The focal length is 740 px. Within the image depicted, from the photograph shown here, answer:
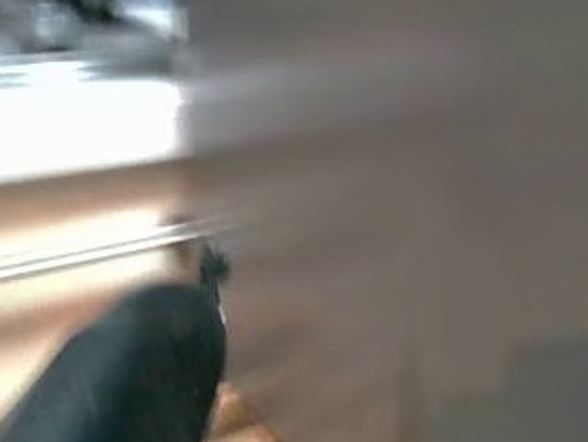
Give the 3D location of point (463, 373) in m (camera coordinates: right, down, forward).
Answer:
(0.062, 0.056, 0.265)

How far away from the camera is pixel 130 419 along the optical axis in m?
0.07

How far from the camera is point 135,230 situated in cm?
45.6

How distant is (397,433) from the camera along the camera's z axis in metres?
0.31

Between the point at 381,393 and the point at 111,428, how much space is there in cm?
26.0

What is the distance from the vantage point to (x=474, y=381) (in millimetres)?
261

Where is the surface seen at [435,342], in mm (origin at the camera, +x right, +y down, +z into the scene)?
(54, 46, 277)

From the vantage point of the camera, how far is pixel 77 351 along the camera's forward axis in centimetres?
7.9

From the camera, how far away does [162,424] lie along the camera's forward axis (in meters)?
0.08

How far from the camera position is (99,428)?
0.223ft

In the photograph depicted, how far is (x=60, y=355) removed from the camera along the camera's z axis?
0.262ft

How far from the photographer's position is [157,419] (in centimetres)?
7.8

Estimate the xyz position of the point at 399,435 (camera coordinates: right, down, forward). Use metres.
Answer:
(0.045, 0.091, 0.310)
